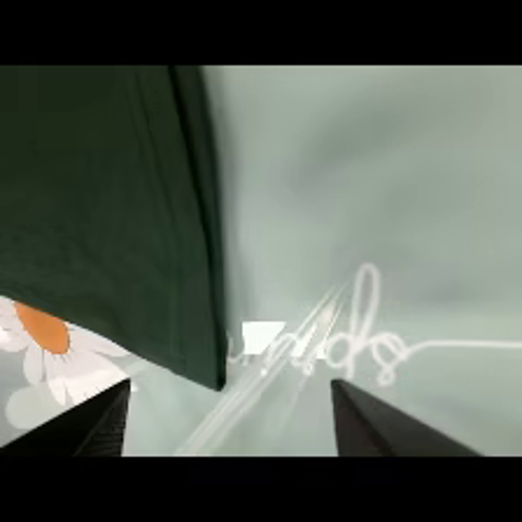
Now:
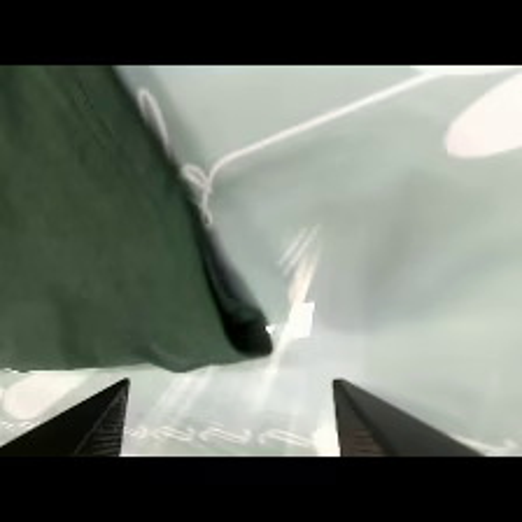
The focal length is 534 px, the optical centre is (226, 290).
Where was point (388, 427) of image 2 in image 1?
on the gripper
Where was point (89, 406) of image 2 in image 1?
on the gripper
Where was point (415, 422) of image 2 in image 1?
on the gripper
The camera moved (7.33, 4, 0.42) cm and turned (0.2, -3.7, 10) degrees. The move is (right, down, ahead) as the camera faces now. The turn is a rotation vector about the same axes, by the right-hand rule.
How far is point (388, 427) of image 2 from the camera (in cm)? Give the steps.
In image 1: it moves with the camera, so can't triangulate
Depth ≈ 15.0 cm
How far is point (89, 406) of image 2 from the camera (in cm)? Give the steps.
In image 1: it moves with the camera, so can't triangulate
Depth ≈ 16.5 cm
